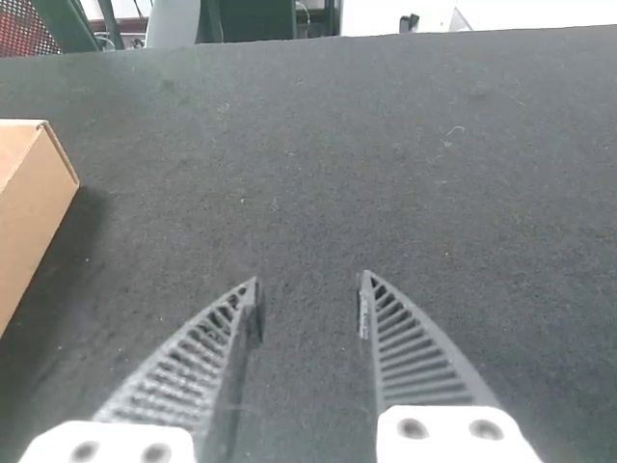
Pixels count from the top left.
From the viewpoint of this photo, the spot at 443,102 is 34.9 centimetres away.
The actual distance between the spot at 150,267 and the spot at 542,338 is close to 20.6 centimetres.
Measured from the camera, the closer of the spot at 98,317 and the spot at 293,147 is the spot at 98,317.
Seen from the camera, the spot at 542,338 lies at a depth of 21.1 centimetres.
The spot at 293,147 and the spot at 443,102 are 13.1 centimetres apart.
